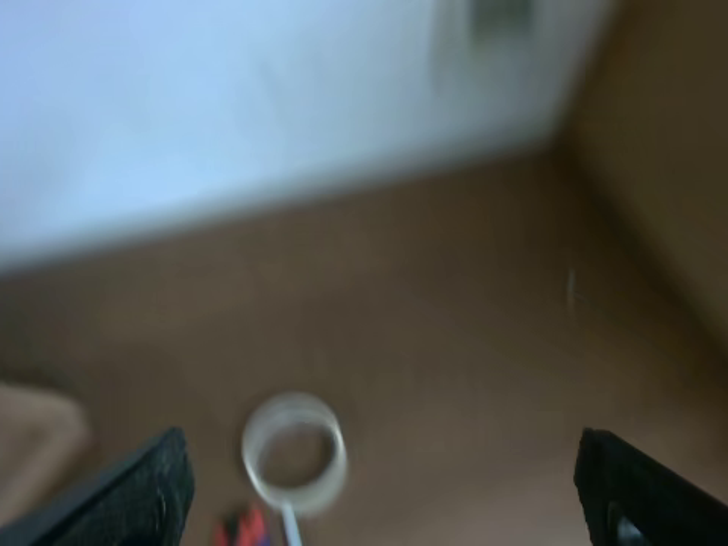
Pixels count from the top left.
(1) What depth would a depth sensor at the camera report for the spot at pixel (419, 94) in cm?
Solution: 58.1 cm.
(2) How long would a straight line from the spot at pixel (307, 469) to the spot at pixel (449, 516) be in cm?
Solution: 14.2 cm.
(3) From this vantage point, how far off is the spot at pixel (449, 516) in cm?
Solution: 45.8 cm.
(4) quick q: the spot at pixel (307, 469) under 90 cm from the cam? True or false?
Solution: True.
